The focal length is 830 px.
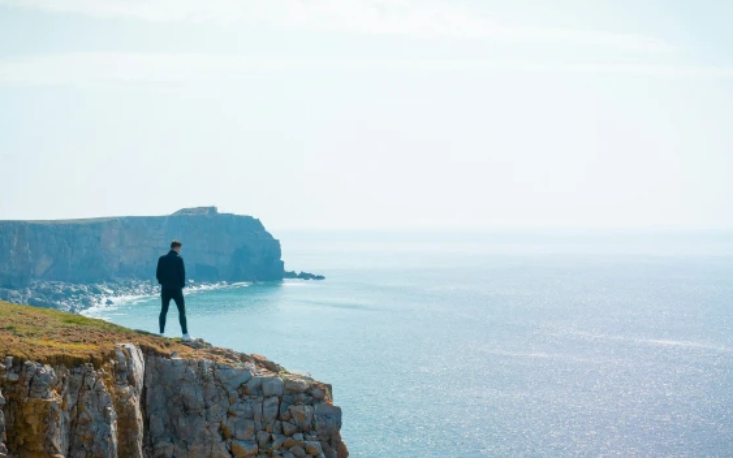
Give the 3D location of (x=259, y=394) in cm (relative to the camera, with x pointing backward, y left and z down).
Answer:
(-2382, 309, 480)

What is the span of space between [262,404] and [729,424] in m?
56.4

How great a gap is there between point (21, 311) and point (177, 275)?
4.97 m

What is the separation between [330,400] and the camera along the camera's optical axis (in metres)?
25.5

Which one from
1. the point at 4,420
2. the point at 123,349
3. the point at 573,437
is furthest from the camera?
the point at 573,437

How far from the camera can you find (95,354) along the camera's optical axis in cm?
2031

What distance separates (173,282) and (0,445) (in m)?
11.0

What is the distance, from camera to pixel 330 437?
24.3 metres

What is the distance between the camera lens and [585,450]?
61.6 metres

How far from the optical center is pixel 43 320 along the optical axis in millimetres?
24470

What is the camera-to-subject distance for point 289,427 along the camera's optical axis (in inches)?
935

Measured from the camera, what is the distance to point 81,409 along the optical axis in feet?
62.8

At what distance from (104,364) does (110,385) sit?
21.2 inches

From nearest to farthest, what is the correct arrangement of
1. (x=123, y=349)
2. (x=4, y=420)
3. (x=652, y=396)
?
(x=4, y=420)
(x=123, y=349)
(x=652, y=396)

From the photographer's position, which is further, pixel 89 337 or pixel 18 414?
pixel 89 337

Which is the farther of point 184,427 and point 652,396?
point 652,396

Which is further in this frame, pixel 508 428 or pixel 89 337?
pixel 508 428

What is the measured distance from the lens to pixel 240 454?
23109 millimetres

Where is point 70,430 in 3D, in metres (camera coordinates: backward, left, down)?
(-18.79, 6.82, 4.64)

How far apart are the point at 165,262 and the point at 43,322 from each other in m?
4.48

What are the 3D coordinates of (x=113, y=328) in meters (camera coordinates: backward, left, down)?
(-25.47, 7.85, 3.09)

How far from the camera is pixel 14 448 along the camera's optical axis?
1717 cm

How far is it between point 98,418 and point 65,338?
3313 mm
